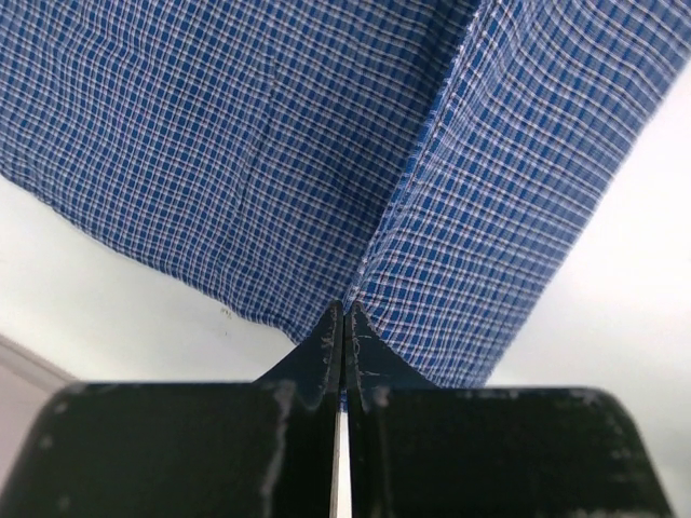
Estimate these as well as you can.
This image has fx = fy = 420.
Input: Is the spot at pixel (315, 65) more distant from the camera than 47 cm?
Output: no
Input: From this vantage point, how far off is the cloth near (355, 173)?
Output: 22.1 cm
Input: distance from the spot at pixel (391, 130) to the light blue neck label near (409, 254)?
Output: light blue neck label not visible
